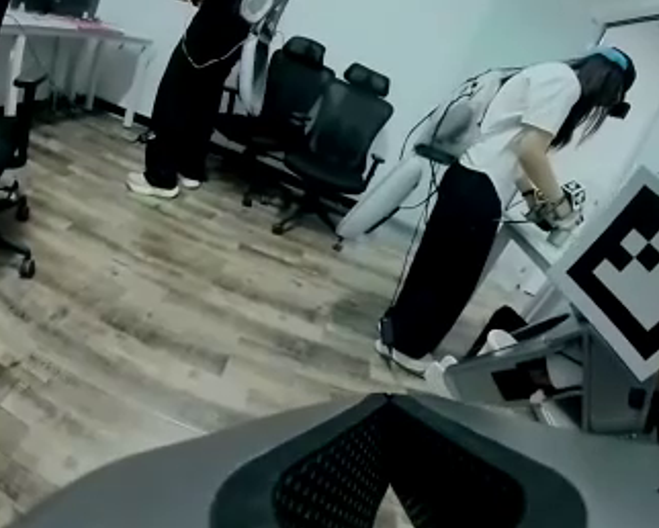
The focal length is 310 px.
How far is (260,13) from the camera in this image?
1329mm

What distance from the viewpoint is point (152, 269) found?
4.157ft

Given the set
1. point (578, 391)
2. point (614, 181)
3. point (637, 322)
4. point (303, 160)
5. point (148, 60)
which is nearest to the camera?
point (637, 322)

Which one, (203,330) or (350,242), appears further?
(350,242)

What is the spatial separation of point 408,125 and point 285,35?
46.15 inches

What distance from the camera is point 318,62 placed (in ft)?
6.475

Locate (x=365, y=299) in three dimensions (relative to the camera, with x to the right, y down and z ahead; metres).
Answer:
(0.191, 0.197, 1.673)

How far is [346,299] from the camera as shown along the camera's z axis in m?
1.617

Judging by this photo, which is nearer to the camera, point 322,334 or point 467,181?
point 467,181

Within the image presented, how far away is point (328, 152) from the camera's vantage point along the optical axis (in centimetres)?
215.0

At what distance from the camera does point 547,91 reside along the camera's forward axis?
740 mm

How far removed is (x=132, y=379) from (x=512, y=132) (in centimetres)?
143.4

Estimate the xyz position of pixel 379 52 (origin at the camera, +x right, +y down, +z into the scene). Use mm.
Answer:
(317, -1573, 1970)

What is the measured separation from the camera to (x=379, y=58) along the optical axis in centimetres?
199.2

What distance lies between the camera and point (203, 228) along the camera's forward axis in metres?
1.648

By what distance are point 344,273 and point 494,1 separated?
2314mm

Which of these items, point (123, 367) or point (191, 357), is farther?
point (191, 357)

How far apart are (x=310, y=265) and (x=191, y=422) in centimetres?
106.1

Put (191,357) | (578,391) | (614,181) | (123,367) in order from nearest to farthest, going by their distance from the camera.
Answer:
(578,391) < (123,367) < (191,357) < (614,181)

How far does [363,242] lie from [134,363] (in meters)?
1.657

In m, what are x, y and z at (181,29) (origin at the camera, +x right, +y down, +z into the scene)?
(-1.267, -1.813, 2.034)

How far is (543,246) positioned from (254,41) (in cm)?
173.9

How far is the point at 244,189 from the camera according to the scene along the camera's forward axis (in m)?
2.227
